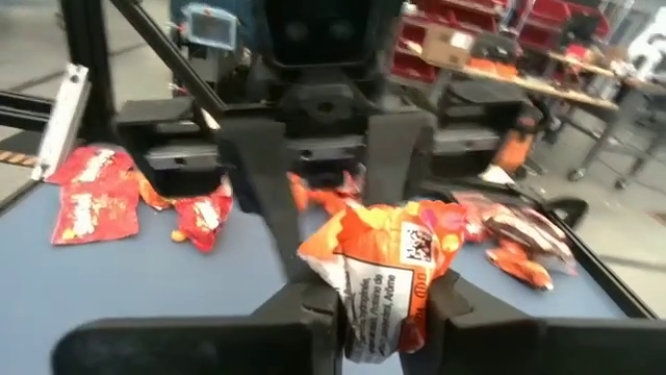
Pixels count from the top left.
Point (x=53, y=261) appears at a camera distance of 30.3 cm.
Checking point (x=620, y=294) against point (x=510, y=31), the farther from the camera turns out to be point (x=510, y=31).
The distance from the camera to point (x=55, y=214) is 34.9 cm.
